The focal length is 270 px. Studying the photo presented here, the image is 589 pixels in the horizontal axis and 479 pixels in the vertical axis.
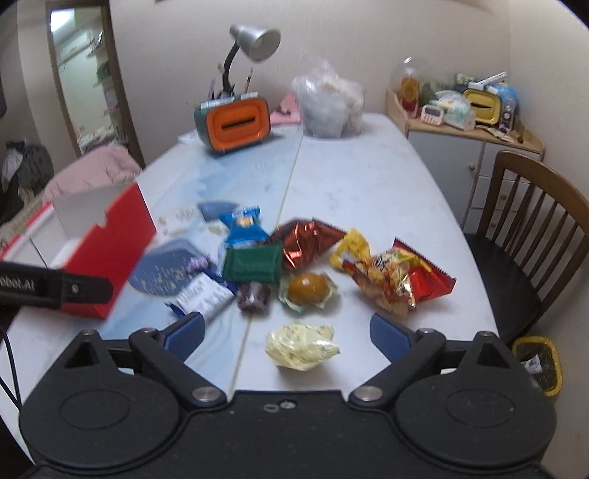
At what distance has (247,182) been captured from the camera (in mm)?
572

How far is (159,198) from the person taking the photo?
565 mm

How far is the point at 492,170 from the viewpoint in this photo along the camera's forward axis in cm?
74.8

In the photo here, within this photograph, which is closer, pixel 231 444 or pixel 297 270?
pixel 231 444

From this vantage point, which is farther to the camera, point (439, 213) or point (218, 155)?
point (218, 155)

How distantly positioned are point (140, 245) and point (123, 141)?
3.076 metres

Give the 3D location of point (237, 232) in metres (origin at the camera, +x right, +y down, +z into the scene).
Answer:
(-0.073, -0.026, 0.386)

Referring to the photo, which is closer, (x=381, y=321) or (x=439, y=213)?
(x=381, y=321)

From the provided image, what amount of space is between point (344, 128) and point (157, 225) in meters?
0.568

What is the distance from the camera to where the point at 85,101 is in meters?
2.377

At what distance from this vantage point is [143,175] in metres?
0.703

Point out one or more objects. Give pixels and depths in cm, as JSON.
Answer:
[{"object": "snacks", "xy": [276, 265], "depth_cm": 31.5}]

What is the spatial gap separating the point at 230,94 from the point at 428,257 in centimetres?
69.9

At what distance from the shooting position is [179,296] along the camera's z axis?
0.315m

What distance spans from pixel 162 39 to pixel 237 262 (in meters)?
1.232

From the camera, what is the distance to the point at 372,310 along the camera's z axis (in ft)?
0.979

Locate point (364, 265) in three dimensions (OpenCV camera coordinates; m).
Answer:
(0.081, 0.016, 0.287)

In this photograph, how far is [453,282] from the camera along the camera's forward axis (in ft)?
0.854
